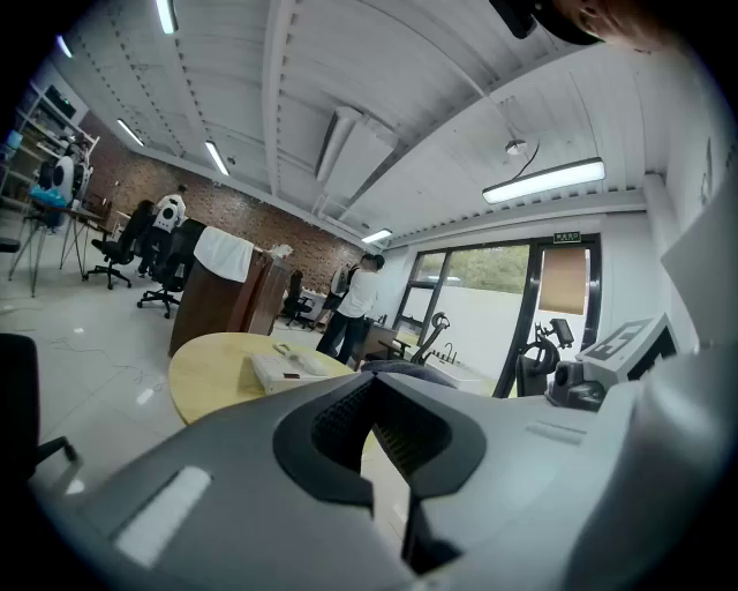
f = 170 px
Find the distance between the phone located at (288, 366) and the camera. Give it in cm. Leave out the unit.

40.8

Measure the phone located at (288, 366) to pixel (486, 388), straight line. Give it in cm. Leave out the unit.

245.8

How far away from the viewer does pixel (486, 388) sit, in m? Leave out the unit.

1.821

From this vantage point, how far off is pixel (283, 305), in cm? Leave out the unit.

352.0

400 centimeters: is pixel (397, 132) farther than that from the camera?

No.

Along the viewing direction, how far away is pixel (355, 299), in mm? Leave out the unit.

2007

